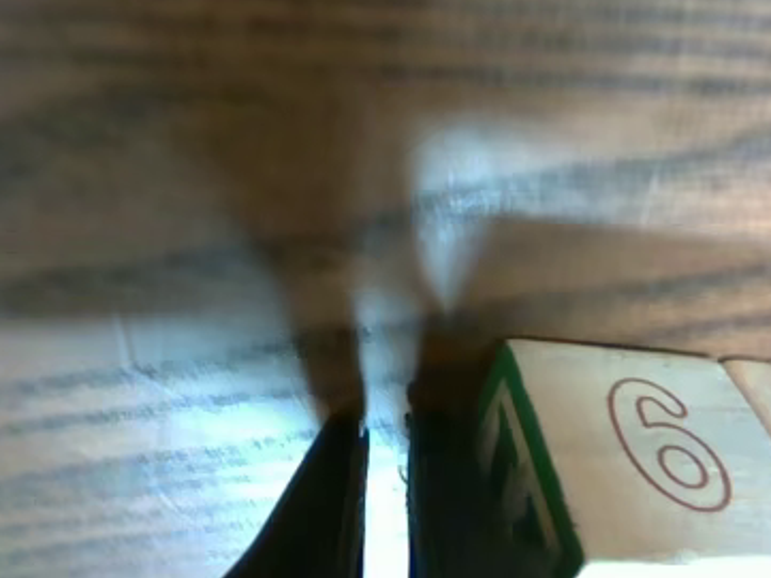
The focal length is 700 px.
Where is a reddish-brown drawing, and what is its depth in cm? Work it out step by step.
Pixel: (682, 468)
Opposite edges: (623, 380), (708, 510)
Size in pixels = sqrt((708 - 623)**2 + (510 - 380)**2) = 155 px
Physical size ~ 1.7 cm
Distance = focal length * physical size / size in pixels = 700 * 1.7 / 155 = 7.7 cm
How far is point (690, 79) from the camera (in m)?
0.07
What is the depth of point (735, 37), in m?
0.07
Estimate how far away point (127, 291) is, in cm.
7.9
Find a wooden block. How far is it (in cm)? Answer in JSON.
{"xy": [643, 483], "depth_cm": 7.4}
